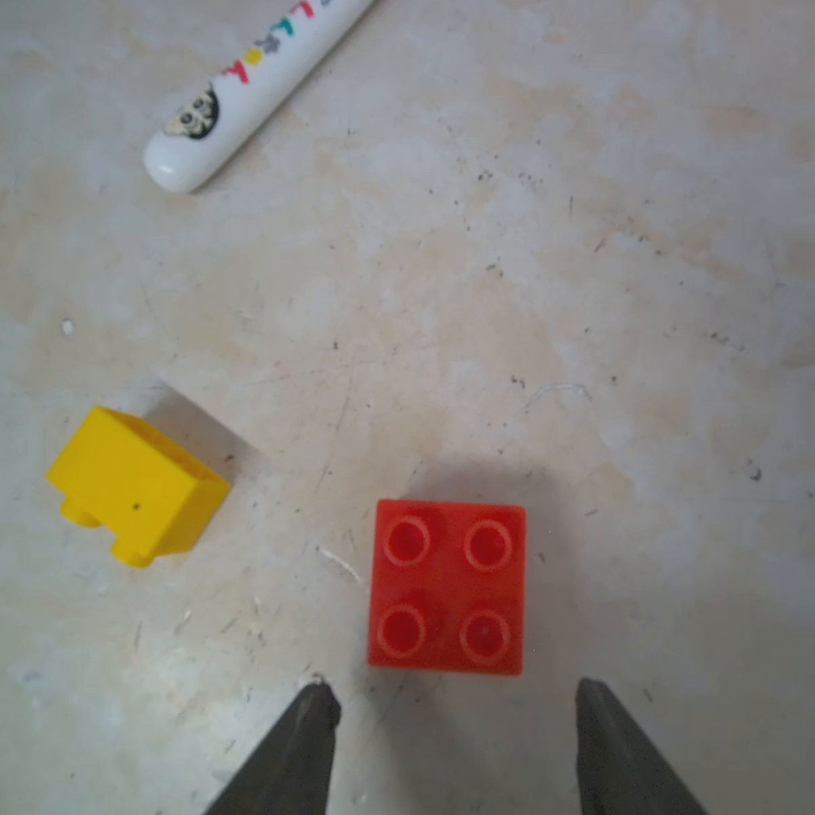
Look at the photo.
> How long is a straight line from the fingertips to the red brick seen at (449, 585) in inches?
0.9 in
